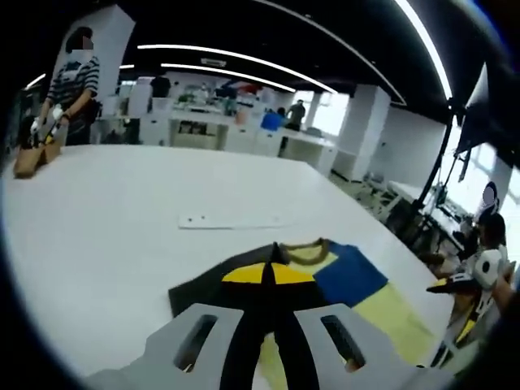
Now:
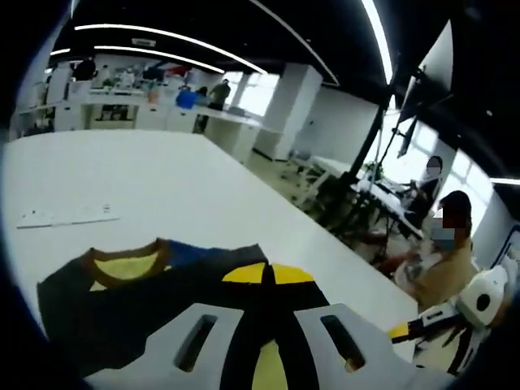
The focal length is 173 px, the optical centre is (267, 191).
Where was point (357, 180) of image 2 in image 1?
[424, 205]
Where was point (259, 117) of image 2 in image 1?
[334, 137]
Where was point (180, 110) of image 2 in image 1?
[267, 131]
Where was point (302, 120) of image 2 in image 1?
[375, 142]
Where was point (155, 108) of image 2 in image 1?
[244, 129]
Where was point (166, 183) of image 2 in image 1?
[304, 203]
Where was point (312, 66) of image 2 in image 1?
[380, 86]
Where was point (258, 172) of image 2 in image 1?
hidden
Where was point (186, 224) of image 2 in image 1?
[328, 231]
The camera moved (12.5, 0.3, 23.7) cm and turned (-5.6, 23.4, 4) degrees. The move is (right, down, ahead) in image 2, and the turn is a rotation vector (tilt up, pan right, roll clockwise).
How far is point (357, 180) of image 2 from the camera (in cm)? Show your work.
In image 1: (424, 205)
Lens distortion: too large to triangulate
Depth by eye ≈ 56.0 cm
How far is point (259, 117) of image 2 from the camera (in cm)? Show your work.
In image 1: (334, 137)
Lens distortion: too large to triangulate
Depth by eye ≈ 463.3 cm
